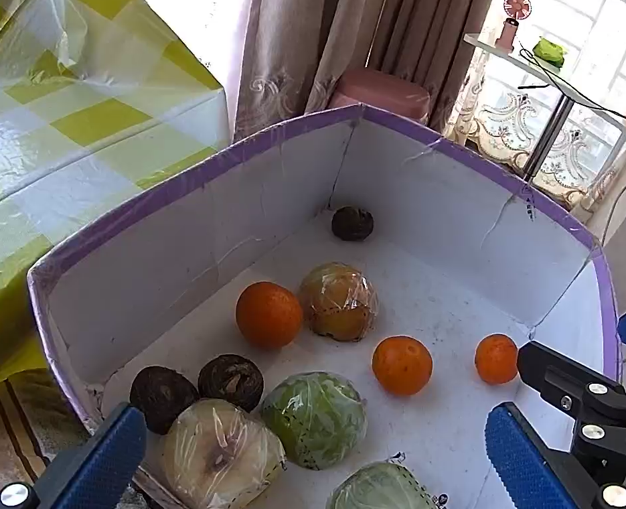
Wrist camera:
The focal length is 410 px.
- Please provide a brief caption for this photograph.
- Assorted produce in a white box
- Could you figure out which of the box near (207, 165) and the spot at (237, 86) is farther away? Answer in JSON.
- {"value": "spot at (237, 86)"}
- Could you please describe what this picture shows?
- The picture shows a white, purple-rimmed box holding orange fruits, plastic-wrapped produce and dark round items, with blue-padded gripper fingers in the foreground and curtains, a pink stool and a checked cover in the background.
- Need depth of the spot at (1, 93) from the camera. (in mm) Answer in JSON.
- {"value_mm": 263}
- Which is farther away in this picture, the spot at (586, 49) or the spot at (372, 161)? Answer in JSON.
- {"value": "spot at (586, 49)"}
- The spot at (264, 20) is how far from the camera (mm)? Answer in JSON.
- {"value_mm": 937}
